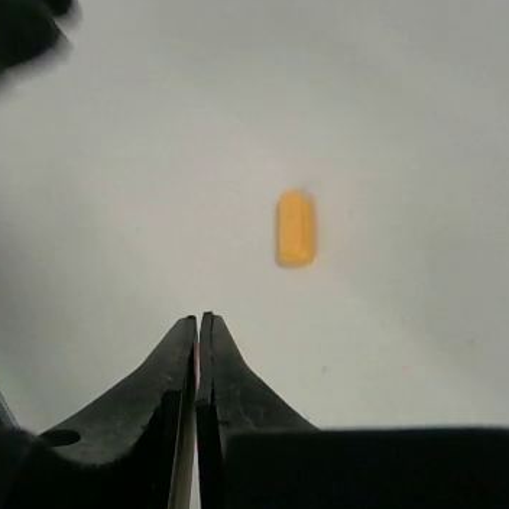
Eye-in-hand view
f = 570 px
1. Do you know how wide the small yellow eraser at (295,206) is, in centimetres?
About 2.5 centimetres
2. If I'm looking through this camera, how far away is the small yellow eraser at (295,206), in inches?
About 14.6 inches
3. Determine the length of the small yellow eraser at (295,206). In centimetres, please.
About 5.1 centimetres
